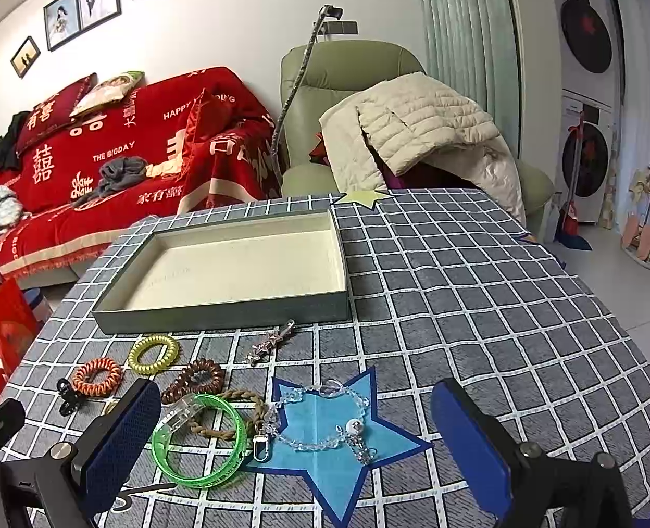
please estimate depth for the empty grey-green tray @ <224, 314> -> 0.304 meters
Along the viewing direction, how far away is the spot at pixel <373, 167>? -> 0.801 meters
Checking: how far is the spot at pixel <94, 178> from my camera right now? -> 1.481 meters
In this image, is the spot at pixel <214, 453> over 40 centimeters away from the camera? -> no
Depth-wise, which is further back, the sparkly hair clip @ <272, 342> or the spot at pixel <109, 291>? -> the spot at pixel <109, 291>
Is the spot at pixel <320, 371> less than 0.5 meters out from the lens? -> yes
